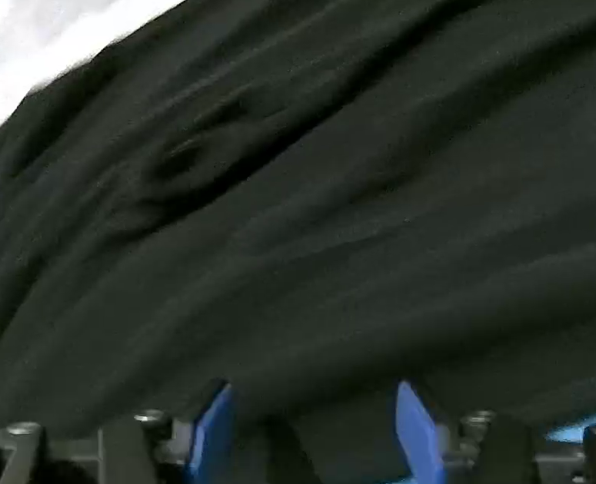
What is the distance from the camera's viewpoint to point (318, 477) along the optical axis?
0.475ft

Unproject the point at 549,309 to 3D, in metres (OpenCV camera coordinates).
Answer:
(0.060, 0.016, 0.126)

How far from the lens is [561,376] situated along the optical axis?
125 millimetres

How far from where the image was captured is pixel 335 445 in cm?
14.5

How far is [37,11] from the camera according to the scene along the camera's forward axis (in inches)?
21.09

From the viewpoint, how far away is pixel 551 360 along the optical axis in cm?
12.7

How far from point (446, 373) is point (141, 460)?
0.281 ft

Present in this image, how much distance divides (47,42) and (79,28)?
0.05m

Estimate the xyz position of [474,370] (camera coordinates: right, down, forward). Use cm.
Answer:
(4.4, 3.2, 13.6)

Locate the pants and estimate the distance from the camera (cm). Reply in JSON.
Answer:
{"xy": [402, 160], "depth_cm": 18.0}

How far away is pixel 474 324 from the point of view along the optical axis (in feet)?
0.44

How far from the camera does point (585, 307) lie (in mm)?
122

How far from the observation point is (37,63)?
1.828 ft
